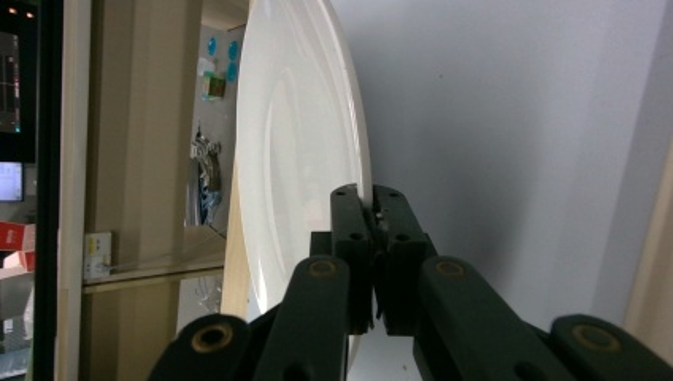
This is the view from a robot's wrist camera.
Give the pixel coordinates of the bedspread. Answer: Not in the image.
Find the thin plate and give the pixel. Answer: x=297, y=151
